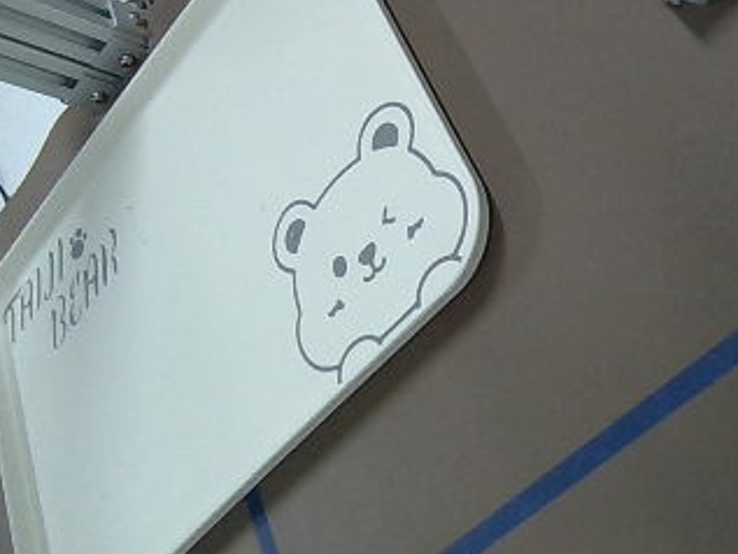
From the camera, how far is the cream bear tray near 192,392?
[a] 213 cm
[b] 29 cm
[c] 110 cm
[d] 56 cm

d

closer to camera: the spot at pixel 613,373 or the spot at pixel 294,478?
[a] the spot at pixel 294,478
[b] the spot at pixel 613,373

b

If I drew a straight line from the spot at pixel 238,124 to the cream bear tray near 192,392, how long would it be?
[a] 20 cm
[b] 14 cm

b

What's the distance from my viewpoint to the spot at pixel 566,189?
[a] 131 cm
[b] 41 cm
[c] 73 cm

b

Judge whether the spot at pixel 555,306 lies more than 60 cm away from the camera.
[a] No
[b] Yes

a

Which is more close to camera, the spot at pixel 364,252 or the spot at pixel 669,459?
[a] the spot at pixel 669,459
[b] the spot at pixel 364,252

a

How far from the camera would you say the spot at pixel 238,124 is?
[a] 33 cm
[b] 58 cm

b

